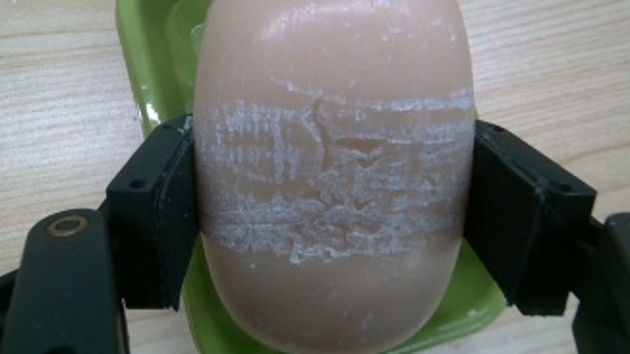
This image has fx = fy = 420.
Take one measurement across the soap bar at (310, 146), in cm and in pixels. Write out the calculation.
Real size ~ 4.8 cm
Opposite edges: (196, 146), (472, 146)
Size in pixels = 472 - 196 = 276 px
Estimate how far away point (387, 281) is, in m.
0.073
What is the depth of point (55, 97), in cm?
14.5
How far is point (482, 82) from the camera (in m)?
0.157
